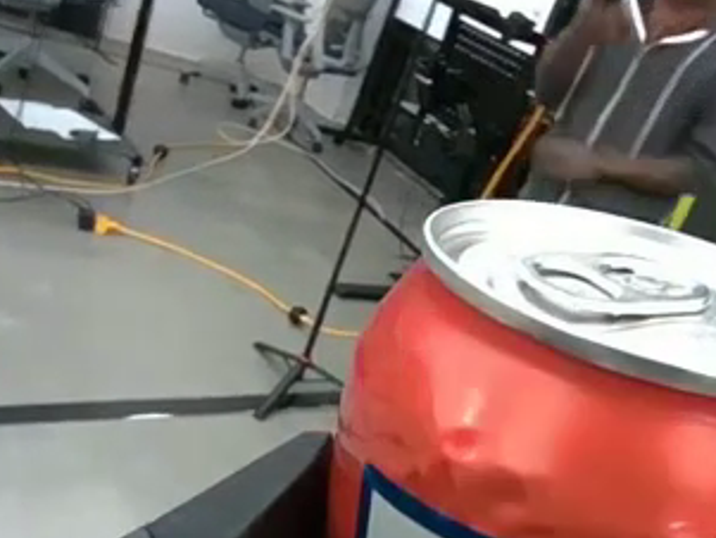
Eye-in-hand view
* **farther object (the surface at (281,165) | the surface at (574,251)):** The surface at (281,165)
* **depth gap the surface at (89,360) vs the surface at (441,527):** 6.6 feet
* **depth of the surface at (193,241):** 9.6 feet
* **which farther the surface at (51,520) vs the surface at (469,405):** The surface at (51,520)
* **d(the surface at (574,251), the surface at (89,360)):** 7.0 feet
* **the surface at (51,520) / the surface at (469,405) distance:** 5.5 feet
